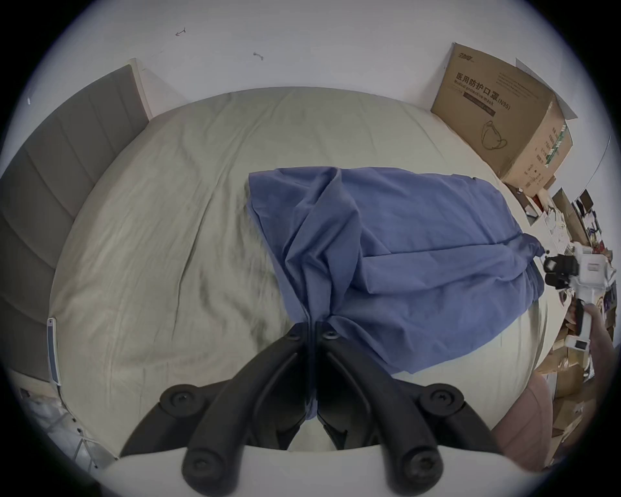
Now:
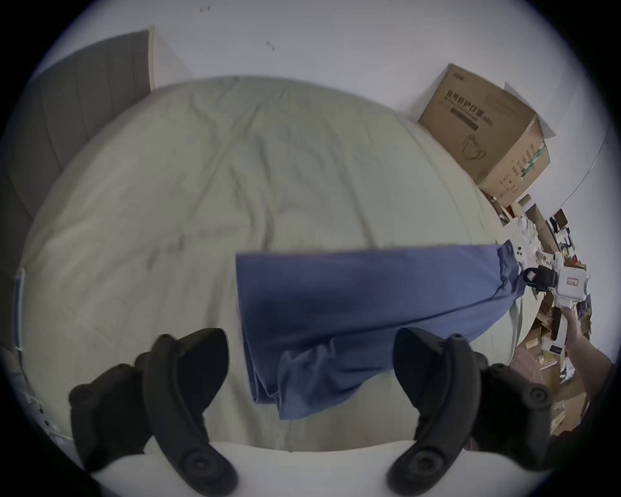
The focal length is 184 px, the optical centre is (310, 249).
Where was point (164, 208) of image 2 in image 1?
[159, 282]
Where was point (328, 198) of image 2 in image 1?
hidden
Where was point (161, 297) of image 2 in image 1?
[168, 366]
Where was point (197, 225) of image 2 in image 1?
[187, 302]
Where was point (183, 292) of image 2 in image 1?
[184, 363]
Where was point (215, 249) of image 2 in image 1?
[204, 327]
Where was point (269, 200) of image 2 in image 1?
[249, 269]
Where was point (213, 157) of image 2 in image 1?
[197, 217]
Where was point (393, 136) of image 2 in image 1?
[402, 138]
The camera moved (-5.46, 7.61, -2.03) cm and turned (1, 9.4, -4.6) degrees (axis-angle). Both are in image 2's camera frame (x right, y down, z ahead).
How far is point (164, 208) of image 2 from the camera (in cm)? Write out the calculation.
In image 1: (159, 282)
Lens distortion: too large to triangulate
Depth by eye: about 16.8 cm
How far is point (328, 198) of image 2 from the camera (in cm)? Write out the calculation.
In image 1: hidden, so can't triangulate
Depth by eye: about 23.1 cm
